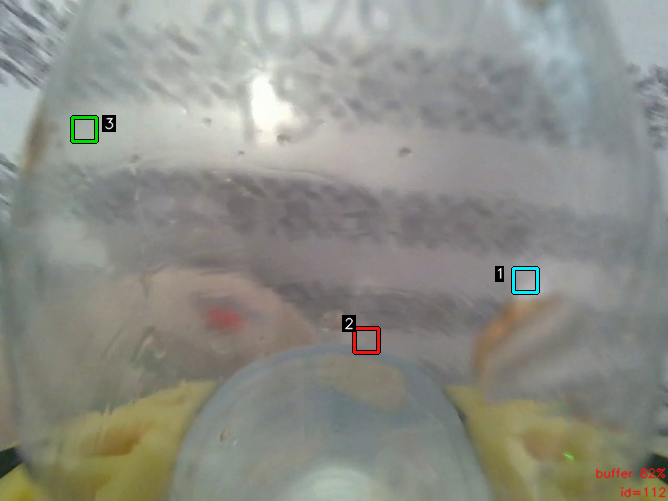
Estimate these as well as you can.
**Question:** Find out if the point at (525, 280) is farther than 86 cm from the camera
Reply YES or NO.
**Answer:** NO

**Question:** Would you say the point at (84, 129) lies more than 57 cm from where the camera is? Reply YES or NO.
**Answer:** NO

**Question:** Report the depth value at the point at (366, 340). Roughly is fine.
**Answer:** ~54 cm

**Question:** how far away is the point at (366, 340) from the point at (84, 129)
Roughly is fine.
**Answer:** ~40 cm

